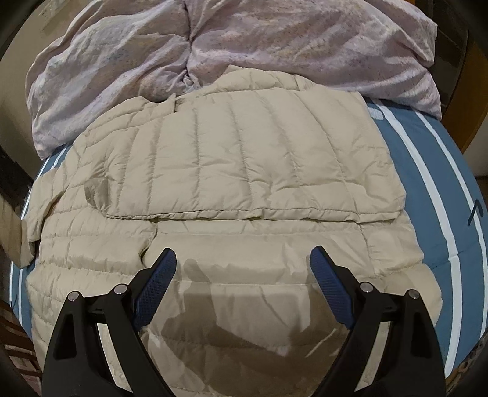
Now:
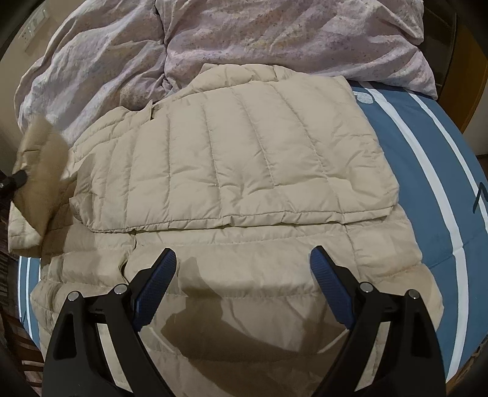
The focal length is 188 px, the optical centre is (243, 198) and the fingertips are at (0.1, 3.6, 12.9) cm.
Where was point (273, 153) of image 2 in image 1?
[300, 156]
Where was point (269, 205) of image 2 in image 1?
[297, 202]
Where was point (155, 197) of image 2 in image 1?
[184, 186]
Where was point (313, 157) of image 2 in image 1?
[334, 163]
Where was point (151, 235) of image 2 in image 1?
[175, 224]
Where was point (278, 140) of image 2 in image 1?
[304, 145]
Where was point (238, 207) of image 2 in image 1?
[269, 201]
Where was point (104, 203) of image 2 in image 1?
[123, 189]
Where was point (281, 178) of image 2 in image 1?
[307, 179]
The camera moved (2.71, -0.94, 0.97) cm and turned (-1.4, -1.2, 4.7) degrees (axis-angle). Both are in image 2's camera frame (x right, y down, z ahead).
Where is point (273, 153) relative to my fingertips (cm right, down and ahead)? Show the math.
Match in image 1: (300, 156)
Lens distortion: small
Without the rotation = (300, 156) rotated by (1.4, 1.2, -4.7) degrees = (301, 146)
Parallax in x = 301 - 273 = 28 px
Pixels from centre = 301 - 243 = 58 px
Depth = (focal length * move right - pixels from centre * move ahead) / parallax = (188 * 2.71 - 58 * 0.97) / 28 = (509.48 - 56.26) / 28 = 453.22 / 28 = 16.2 cm
Right of the camera ≈ 2.7 cm
Down from the camera ≈ -4.0 cm
From the fingertips = (right, down, depth) - fingertips = (2.7, -4.0, 16.2) - (0.1, 3.6, 12.9) = (2.6, -7.6, 3.3) cm
If I closed now, would that point be between the fingertips? no
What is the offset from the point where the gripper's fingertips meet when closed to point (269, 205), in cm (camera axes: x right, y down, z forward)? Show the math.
Match in image 1: (297, 202)
Lens distortion: small
Without the rotation = (297, 202) rotated by (1.4, 1.2, -4.7) degrees = (301, 193)
Parallax in x = 301 - 269 = 32 px
Pixels from centre = 301 - 243 = 58 px
Depth = (focal length * move right - pixels from centre * move ahead) / parallax = (188 * 2.71 - 58 * 0.97) / 32 = (509.48 - 56.26) / 32 = 453.22 / 32 = 14.2 cm
Right of the camera = (x - centre x) * depth / focal length = (269 - 243) * 14.2 / 188 = 2.0 cm
Down from the camera = (y - centre y) * depth / focal length = (205 - 198) * 14.2 / 188 = 0.5 cm
From the fingertips = (right, down, depth) - fingertips = (2.0, 0.5, 14.2) - (0.1, 3.6, 12.9) = (1.9, -3.1, 1.3) cm
If I closed now, would that point be between the fingertips? no
